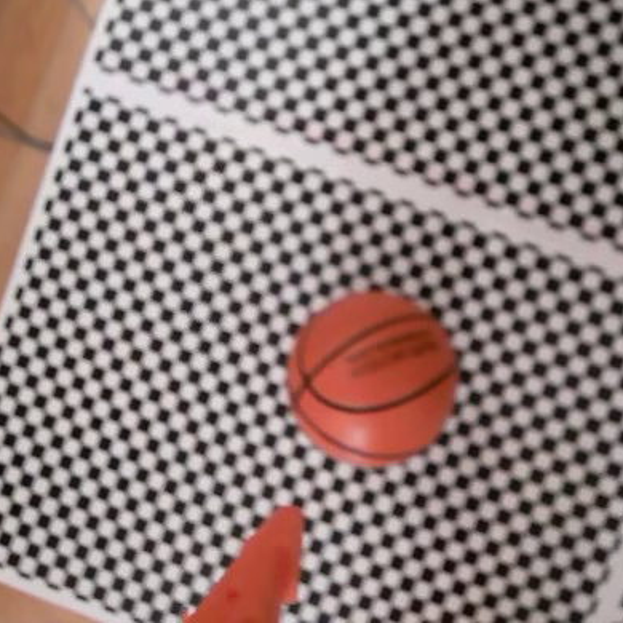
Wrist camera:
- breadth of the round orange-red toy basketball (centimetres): 5.3
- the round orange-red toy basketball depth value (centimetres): 16.3
